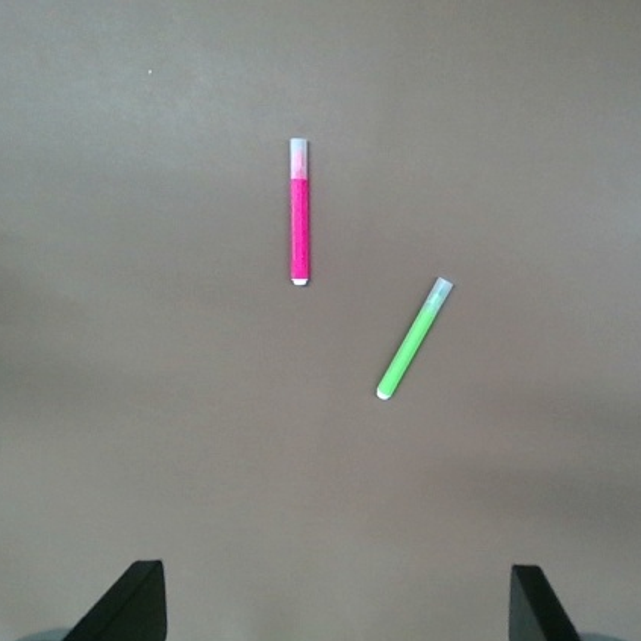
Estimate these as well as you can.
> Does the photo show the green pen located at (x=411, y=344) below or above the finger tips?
above
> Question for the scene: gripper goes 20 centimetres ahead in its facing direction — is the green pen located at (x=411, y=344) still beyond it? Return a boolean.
true
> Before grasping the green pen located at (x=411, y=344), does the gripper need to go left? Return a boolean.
false
